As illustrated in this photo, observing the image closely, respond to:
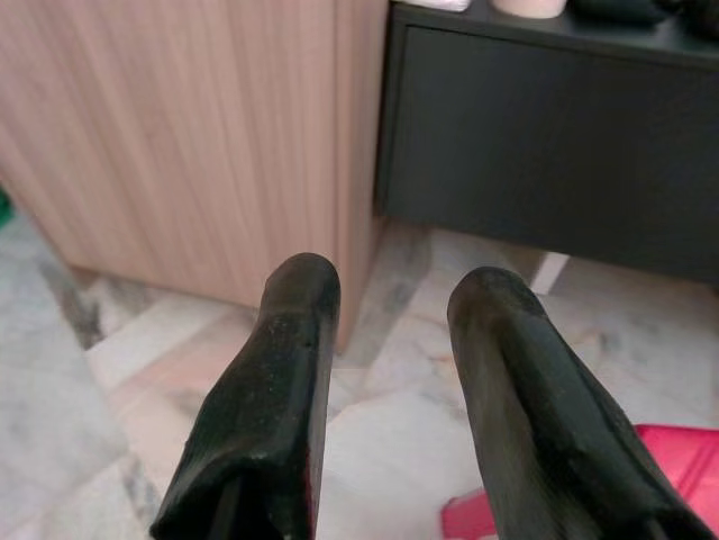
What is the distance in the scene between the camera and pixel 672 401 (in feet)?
2.735

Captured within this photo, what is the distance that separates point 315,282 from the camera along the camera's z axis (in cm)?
9.3

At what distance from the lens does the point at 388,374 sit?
0.848 meters

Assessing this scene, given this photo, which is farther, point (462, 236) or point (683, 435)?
point (462, 236)

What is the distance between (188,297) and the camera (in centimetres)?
93.2

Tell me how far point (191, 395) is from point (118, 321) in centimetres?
23.1

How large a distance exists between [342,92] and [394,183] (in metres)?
0.288

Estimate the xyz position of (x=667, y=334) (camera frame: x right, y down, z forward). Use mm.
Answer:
(630, 137, 925)

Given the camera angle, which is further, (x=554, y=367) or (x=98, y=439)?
(x=98, y=439)

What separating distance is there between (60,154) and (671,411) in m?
1.089

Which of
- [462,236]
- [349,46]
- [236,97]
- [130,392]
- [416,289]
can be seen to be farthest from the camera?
[462,236]

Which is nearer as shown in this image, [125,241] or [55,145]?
[55,145]

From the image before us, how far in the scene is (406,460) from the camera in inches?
29.42

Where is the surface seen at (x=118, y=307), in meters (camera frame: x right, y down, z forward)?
(-0.485, 0.080, 0.912)

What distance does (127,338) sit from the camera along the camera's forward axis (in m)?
0.869

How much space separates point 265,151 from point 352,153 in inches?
4.04

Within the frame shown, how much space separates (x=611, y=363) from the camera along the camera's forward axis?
87.3cm

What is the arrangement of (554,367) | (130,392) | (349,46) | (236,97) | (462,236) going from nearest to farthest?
(554,367)
(349,46)
(236,97)
(130,392)
(462,236)

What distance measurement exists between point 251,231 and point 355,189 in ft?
0.548

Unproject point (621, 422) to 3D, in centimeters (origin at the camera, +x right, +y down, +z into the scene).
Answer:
(3.5, 2.1, 6.0)

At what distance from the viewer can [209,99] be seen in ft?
1.661

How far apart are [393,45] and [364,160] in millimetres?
147

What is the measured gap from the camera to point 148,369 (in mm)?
830
